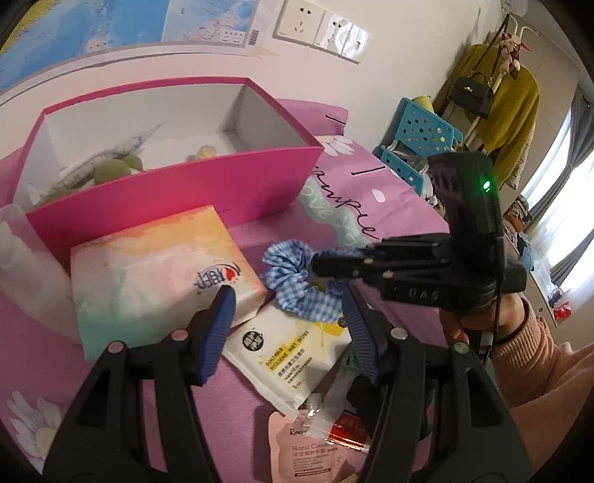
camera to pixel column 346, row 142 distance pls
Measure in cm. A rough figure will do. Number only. 47
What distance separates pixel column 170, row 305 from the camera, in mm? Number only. 111
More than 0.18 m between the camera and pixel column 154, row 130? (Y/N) Y.
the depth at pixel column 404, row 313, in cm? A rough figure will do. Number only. 22
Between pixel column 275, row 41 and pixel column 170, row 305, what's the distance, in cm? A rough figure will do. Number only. 40
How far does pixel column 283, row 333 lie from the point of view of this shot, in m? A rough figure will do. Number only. 0.17
